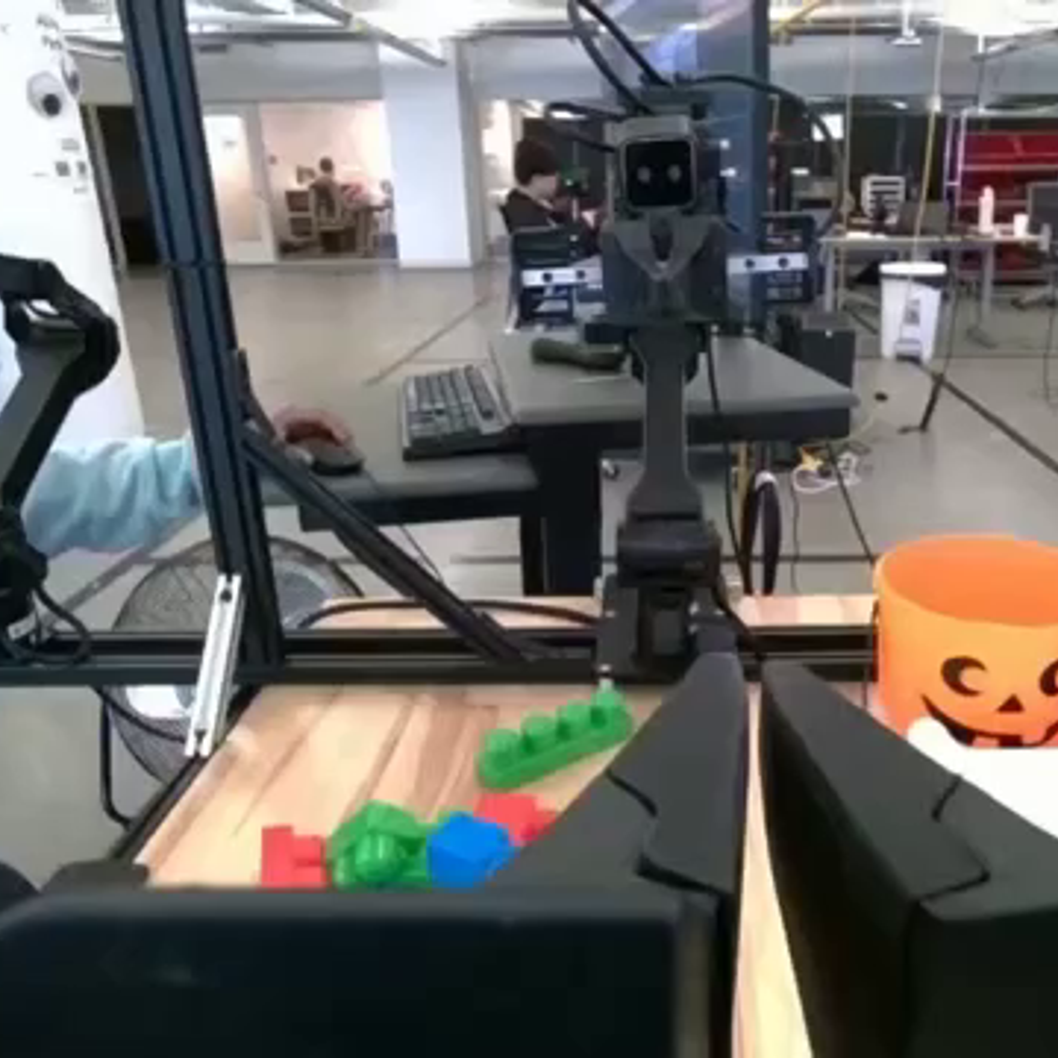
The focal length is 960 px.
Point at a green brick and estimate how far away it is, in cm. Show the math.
Position in the image: (533, 750)
Edges: (478, 769), (629, 711)
Size in the image = sqrt((629 - 478)^2 + (769 - 711)^2) = 162 px
True size: about 12.5 cm
Distance from the camera = focal length * true size / size in the image = 960 * 12.5 / 162 = 74.1 cm
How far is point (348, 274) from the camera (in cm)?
525.6
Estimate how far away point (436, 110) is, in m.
5.059
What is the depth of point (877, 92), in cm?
550.3
